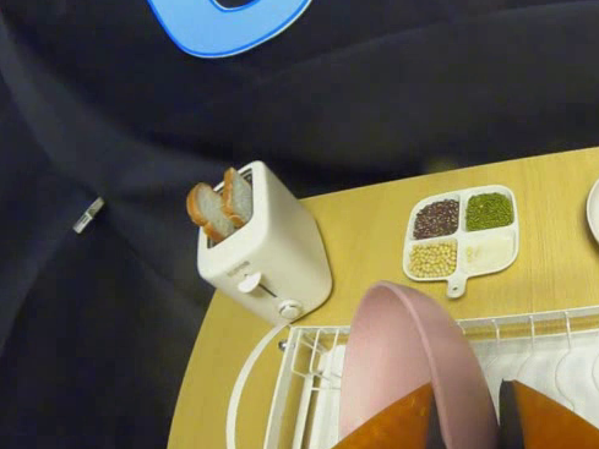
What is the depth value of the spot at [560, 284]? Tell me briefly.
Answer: I'd estimate 0.364m.
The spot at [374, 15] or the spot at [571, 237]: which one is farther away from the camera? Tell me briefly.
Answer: The spot at [374, 15] is further away.
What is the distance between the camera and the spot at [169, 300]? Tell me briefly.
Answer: Roughly 0.988m.
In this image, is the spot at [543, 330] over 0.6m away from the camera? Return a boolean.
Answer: False
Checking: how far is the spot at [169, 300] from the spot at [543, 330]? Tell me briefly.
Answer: 0.880m or so.
